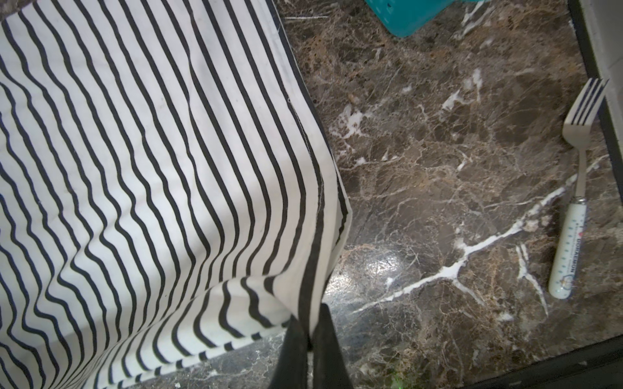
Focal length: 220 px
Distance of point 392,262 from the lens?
Its depth is about 21.0 centimetres.
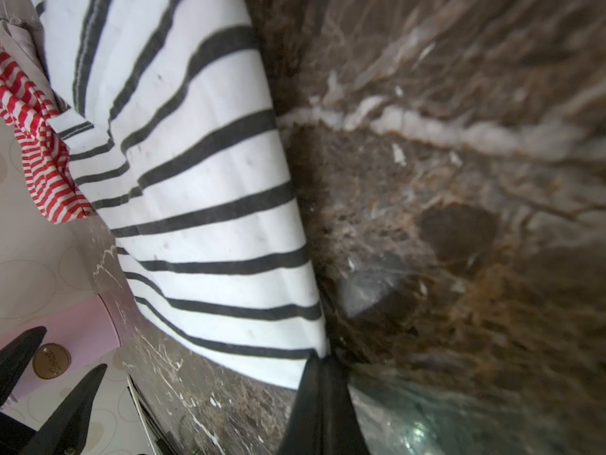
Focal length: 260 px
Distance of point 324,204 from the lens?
Its depth is about 7.9 centimetres.
